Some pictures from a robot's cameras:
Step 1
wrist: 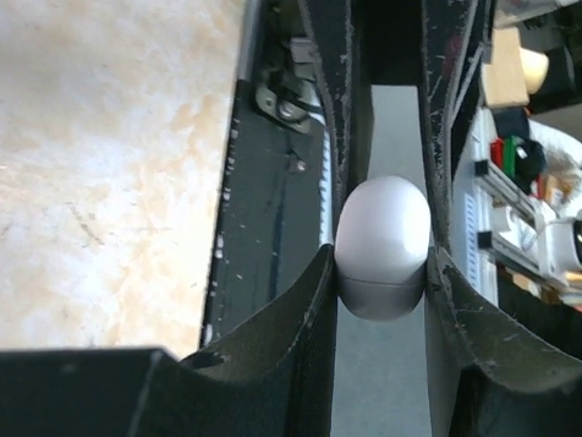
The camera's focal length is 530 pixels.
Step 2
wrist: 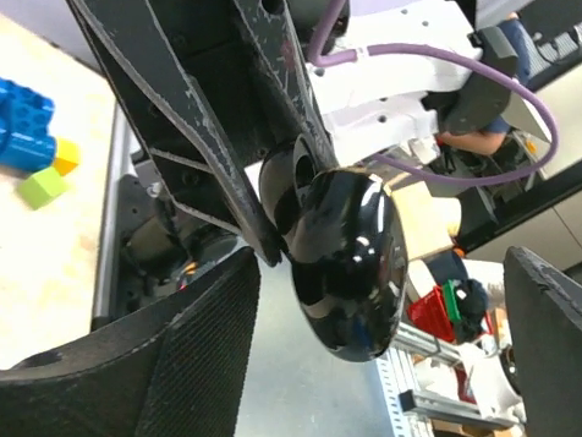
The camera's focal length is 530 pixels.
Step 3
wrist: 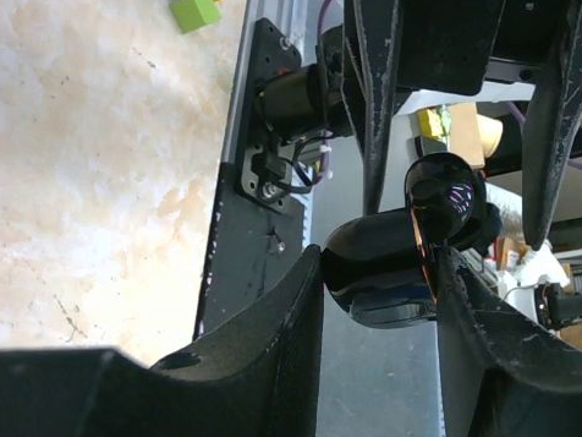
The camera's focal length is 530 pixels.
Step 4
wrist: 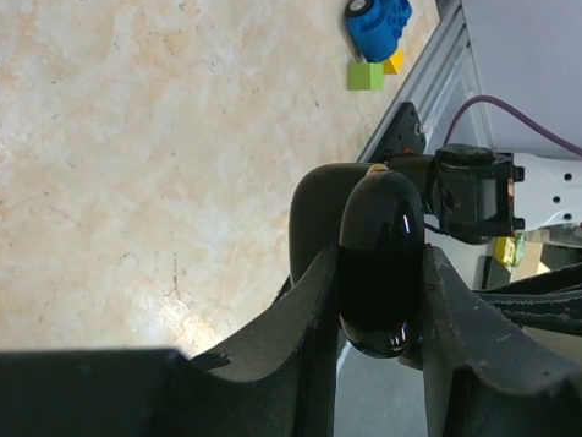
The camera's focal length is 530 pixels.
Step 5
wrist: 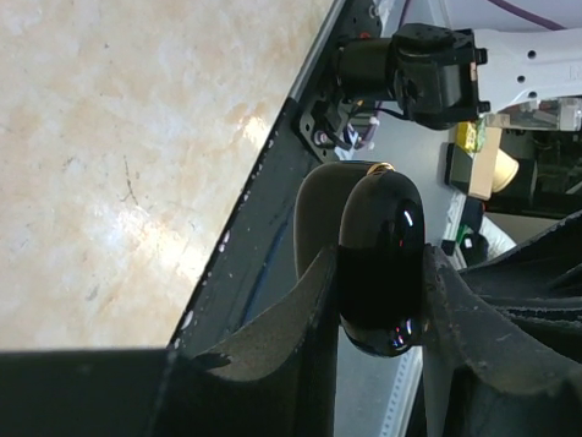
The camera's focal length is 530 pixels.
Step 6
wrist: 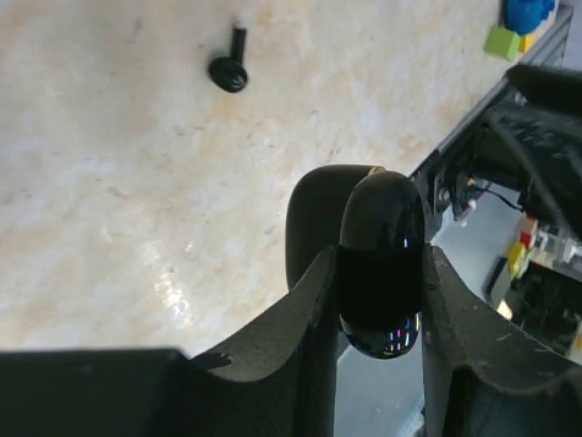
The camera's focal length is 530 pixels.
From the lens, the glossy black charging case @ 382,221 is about 13 cm away.
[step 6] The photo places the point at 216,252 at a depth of 31 cm.
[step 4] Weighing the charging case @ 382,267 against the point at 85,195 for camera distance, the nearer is the charging case @ 382,267.
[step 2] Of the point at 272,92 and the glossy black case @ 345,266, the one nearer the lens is the glossy black case @ 345,266.
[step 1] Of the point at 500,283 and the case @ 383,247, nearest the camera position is the case @ 383,247.
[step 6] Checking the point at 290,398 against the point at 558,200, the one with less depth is the point at 290,398.
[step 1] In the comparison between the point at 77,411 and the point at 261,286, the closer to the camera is the point at 77,411.
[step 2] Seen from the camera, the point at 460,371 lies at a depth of 105 cm.
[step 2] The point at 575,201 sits 385 cm from the camera.
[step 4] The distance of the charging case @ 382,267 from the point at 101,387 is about 10 cm.
